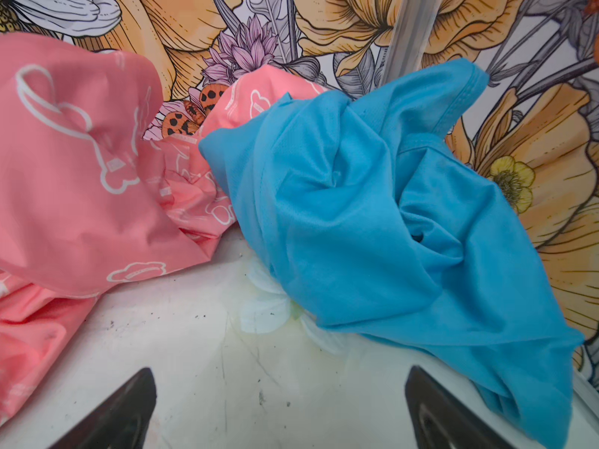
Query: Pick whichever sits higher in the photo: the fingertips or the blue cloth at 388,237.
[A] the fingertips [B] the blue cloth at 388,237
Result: [B] the blue cloth at 388,237
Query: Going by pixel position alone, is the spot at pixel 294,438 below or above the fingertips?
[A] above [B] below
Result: [B] below
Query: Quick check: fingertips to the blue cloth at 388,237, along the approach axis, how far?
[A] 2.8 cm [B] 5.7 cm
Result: [B] 5.7 cm
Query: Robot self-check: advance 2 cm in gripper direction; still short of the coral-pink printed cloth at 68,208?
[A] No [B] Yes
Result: [B] Yes
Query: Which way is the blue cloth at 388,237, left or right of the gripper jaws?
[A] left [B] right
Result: [B] right
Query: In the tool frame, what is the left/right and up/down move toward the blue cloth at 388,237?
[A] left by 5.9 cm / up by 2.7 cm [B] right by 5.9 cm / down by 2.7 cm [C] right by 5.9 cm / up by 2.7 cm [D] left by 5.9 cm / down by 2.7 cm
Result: [C] right by 5.9 cm / up by 2.7 cm
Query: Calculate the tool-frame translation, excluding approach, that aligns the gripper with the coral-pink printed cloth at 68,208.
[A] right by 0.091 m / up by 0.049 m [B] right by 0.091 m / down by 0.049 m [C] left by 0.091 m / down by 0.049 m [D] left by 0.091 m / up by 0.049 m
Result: [D] left by 0.091 m / up by 0.049 m
